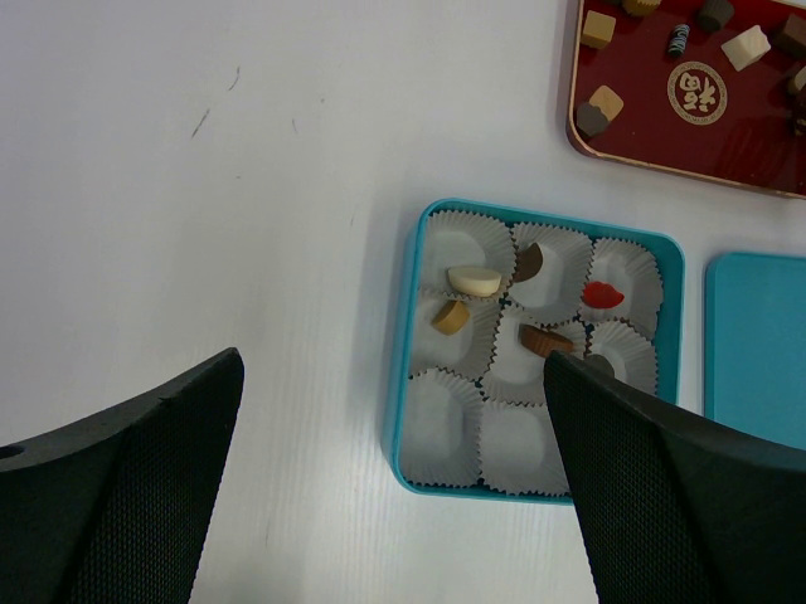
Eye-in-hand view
Distance from the claw tips to the vacant crinkled paper cup seen at <519, 452> is estimated at 9.3 inches.
Only counting the approach direction, the gold emblem seen at <698, 93> is forward of the fingertip plane by 12.2 inches.
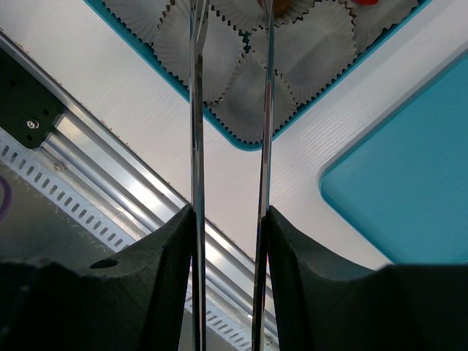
Distance from the claw tips to the vacant crinkled paper cup seen at <314, 47> is estimated at 6.4 inches.
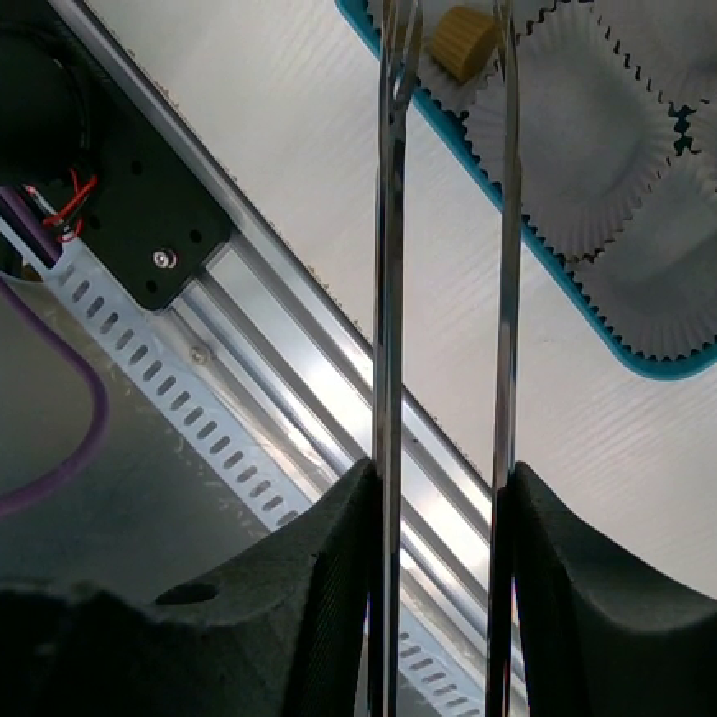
Distance from the claw tips to the vacant crinkled paper cup seen at <596, 143> is estimated at 6.2 inches.
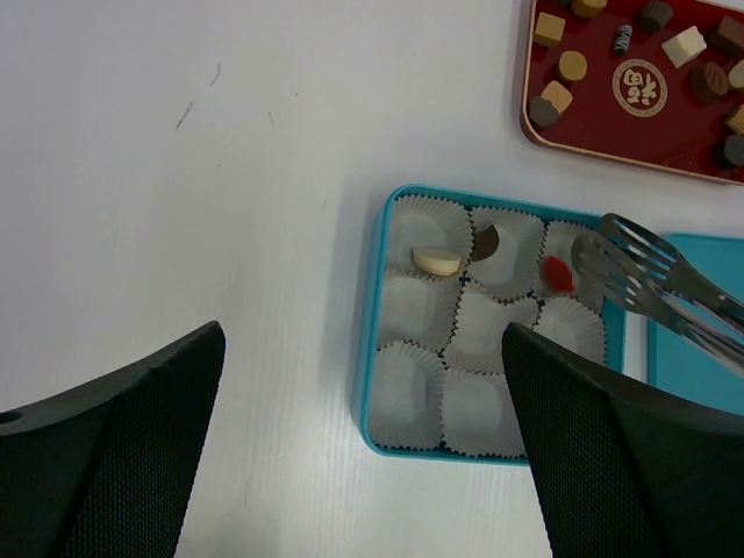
Distance from the claw tips to the chocolate seen at <486, 238> is estimated at 9.3 inches.
